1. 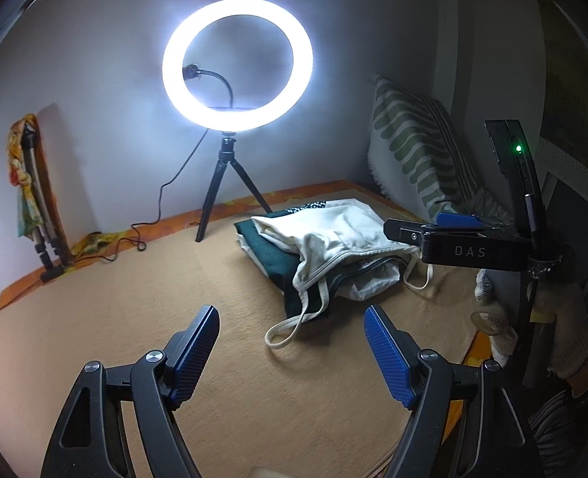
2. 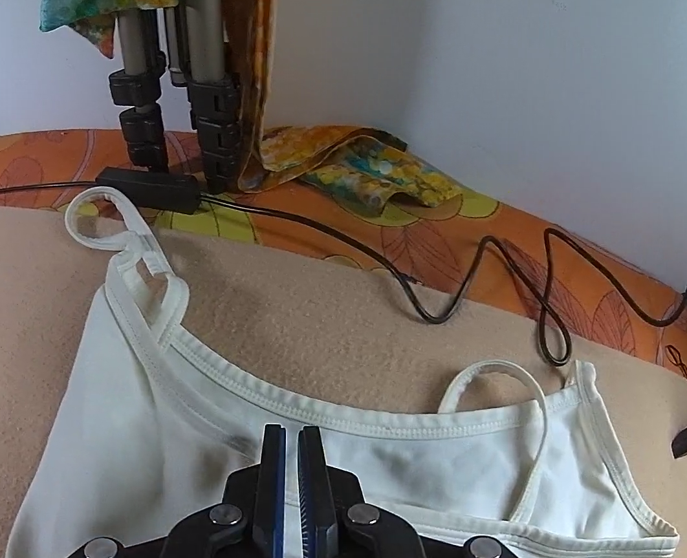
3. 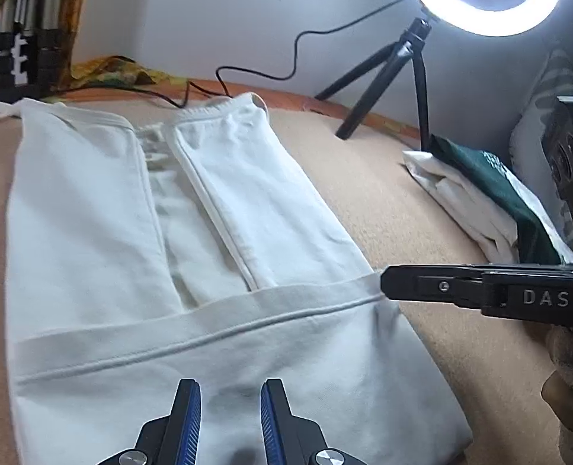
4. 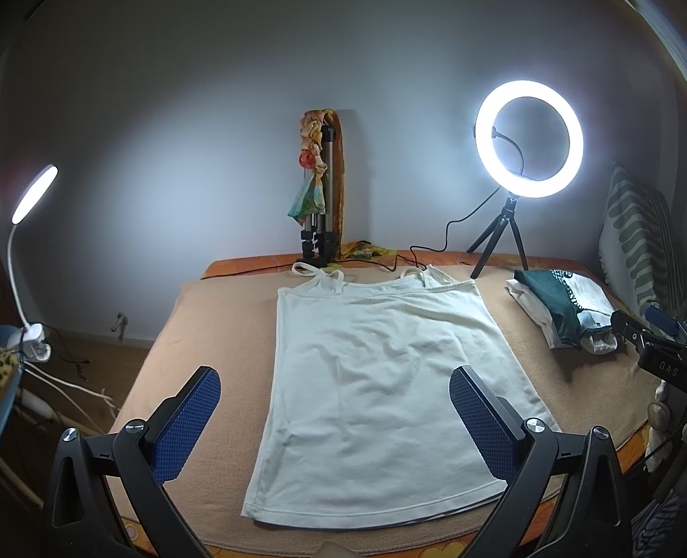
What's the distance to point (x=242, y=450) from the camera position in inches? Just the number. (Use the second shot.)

4.9

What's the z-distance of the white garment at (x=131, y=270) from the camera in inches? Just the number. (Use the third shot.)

6.2

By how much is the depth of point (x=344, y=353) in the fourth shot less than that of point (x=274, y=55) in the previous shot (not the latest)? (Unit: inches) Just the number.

3.7

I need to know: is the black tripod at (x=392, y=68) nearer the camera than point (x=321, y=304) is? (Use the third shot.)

no

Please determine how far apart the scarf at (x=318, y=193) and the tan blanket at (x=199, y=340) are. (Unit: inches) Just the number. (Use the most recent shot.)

13.9

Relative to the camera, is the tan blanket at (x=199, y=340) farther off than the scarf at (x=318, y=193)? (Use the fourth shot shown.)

no

